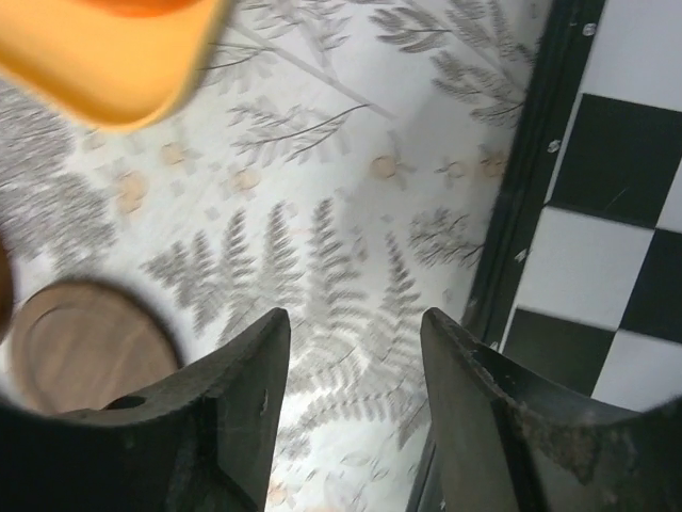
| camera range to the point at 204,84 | 7.3 inches |
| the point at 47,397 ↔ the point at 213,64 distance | 7.0 inches |
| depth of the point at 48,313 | 8.5 inches |
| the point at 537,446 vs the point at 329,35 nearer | the point at 537,446 |
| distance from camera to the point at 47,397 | 9.0 inches |
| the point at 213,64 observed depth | 7.2 inches |
